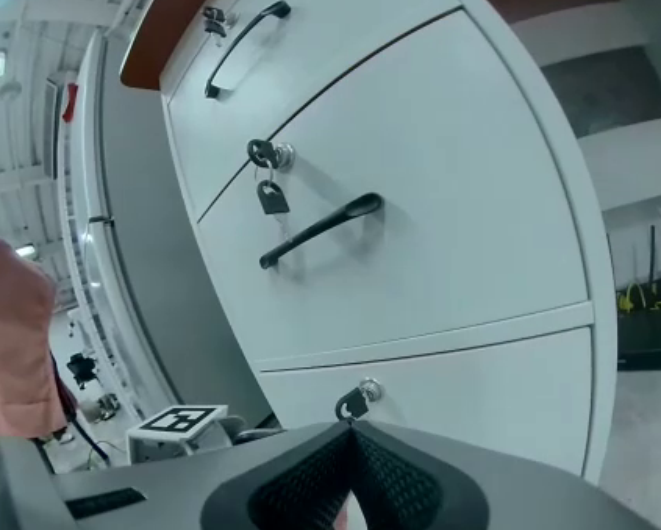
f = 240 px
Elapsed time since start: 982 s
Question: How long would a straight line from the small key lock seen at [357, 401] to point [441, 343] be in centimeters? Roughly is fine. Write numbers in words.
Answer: eight centimetres

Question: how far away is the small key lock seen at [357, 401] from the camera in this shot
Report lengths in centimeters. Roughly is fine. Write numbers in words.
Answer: sixteen centimetres

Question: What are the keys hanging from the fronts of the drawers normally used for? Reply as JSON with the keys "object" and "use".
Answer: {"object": "keys", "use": "locking and unlocking the drawers"}

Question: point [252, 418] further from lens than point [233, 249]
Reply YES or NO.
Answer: YES

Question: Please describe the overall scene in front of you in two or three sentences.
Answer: I'm close to a white cabinet with drawers, which have black handles and locks with keys in them. My dark gripper fingers are at the bottom of the view, with a black-and-white square marker nearby on the left. Behind the cabinet there is a tall grey and white unit, and part of a bright indoor room shows on the left, with something pink at the edge.

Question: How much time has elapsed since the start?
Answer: 982 seconds have elapsed since the start.

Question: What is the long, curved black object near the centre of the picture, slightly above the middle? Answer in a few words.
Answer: A drawer handle

